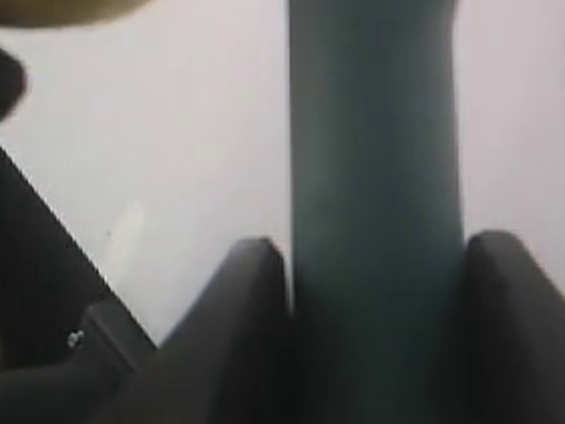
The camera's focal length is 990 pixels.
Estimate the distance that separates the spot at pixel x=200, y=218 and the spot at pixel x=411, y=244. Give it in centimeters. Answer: Around 35 cm.
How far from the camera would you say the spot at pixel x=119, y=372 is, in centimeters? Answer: It's about 47 cm away.
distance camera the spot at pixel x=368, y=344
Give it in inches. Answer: About 4 in from the camera.
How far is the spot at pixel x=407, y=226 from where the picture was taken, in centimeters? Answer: Approximately 10 cm.
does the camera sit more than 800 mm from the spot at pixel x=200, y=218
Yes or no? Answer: no
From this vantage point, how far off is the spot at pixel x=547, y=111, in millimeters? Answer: The camera is 311 mm from the spot at pixel x=547, y=111.
